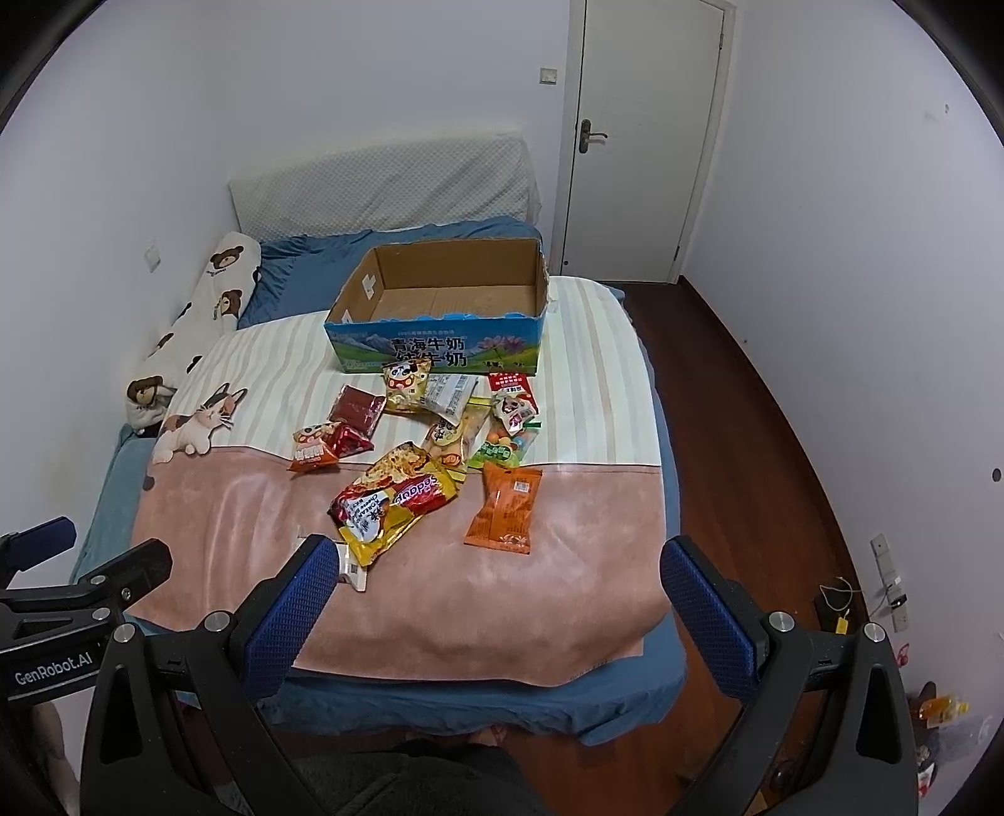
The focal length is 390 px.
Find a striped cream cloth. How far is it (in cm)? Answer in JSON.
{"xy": [590, 383], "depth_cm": 61.3}
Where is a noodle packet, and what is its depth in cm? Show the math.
Location: (447, 443)
Opposite edges: (431, 427), (473, 442)
Apparent size = √((473 - 431)² + (442 - 427)²) = 45 px
Real size ≈ 6.9 cm
Distance from the camera = focal length × real size / apparent size = 390 × 6.9 / 45 = 59.8 cm
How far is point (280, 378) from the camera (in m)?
0.64
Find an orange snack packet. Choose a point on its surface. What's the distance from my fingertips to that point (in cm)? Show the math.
Where the fingertips would meet: pixel (503, 532), depth ≈ 12.9 cm
Orange snack packet: pixel (500, 525), depth ≈ 48.7 cm
Ahead = object depth - fingertip depth = 48.7 - 12.9 = 35.8 cm
Right of the fingertips ≈ -0.1 cm
Down from the fingertips ≈ 9.2 cm
Straight-line distance = √(ahead² + right² + down²) = √(35.8² + (-0.1)² + 9.2²) = 37.0 cm
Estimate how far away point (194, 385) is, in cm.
63.3
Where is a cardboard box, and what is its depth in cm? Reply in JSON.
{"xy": [465, 304], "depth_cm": 74.3}
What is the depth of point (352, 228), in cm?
172.4
